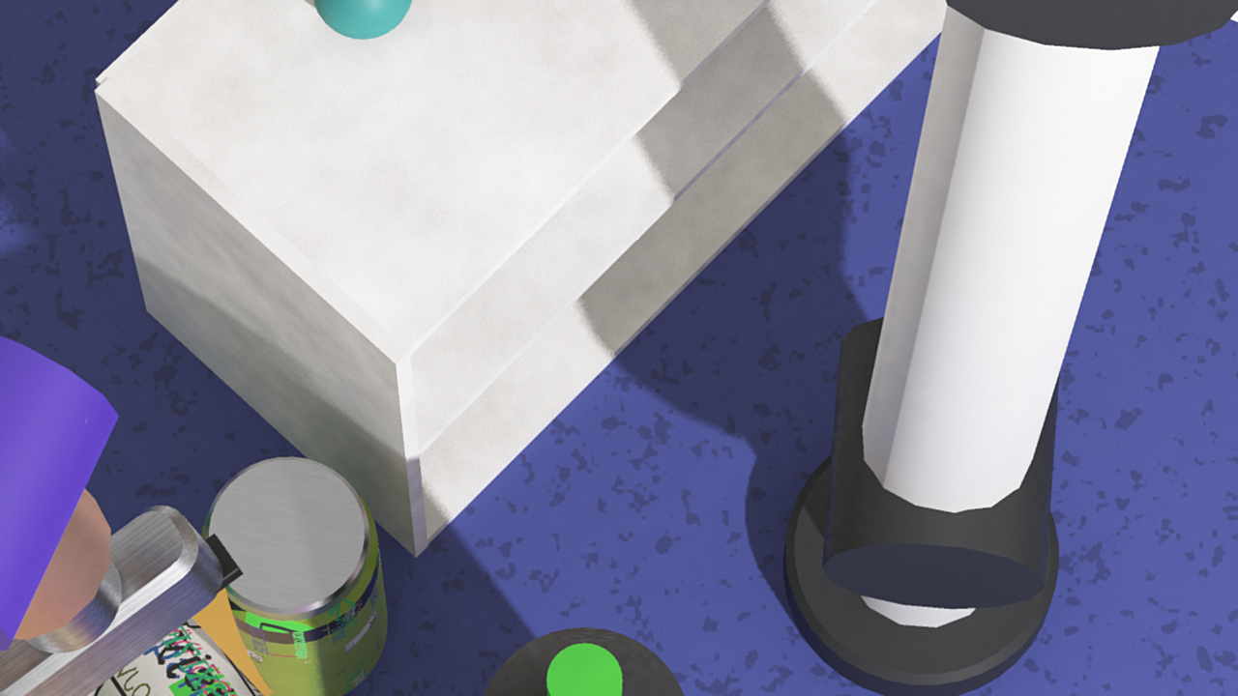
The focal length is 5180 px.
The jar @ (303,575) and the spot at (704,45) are 1.0 feet apart.
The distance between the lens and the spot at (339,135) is 7.1 feet.
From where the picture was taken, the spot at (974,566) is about 7.3 feet away.
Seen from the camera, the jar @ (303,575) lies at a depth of 7.4 feet.
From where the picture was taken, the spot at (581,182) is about 7.1 feet away.
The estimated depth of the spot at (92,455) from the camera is 6.4 feet.
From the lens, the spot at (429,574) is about 7.9 feet away.
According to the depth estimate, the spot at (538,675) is 6.9 feet from the camera.
